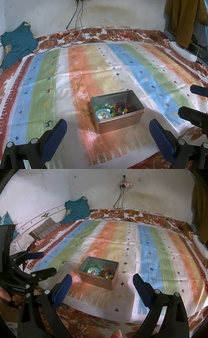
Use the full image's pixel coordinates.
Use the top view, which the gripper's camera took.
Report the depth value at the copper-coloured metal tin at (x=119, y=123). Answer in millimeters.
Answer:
266 mm
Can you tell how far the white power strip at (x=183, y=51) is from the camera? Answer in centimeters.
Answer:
82.8 cm
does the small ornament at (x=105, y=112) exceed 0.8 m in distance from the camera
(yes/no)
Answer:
No
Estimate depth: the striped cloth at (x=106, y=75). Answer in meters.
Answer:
0.492 m
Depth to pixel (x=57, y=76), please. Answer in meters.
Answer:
0.463 m
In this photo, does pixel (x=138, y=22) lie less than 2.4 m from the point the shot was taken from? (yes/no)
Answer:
Yes
